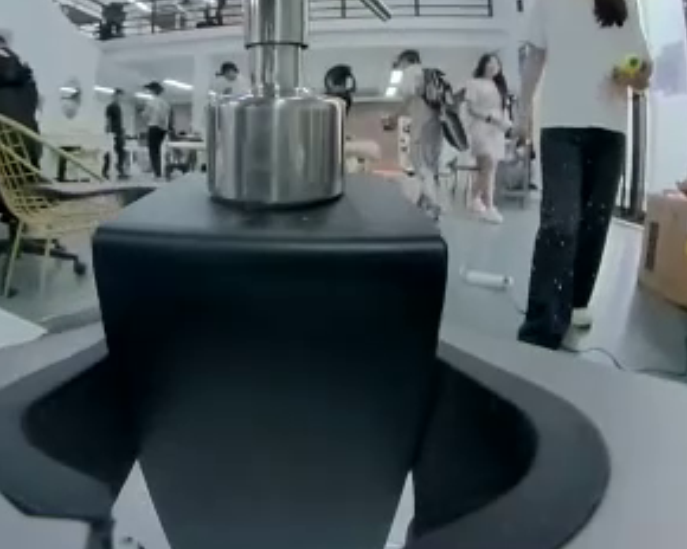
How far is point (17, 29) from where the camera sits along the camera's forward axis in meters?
2.203

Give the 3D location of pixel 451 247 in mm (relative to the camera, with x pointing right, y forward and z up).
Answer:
(728, 2449, 162)

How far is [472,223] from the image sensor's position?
3.090 m

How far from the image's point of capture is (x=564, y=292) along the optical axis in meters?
1.208

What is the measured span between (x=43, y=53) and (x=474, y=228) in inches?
195.65

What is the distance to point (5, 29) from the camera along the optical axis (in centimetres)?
206.1

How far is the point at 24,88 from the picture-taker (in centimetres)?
125.3

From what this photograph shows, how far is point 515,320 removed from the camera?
4.922 feet

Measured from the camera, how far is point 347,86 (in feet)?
5.871

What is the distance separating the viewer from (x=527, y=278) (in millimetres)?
1921

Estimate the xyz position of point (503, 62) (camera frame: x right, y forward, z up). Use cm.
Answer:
(257.6, 462.6, 300.6)

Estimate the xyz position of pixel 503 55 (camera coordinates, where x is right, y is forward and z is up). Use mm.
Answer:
(2602, 4614, 3129)

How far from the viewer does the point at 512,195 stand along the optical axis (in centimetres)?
406.3
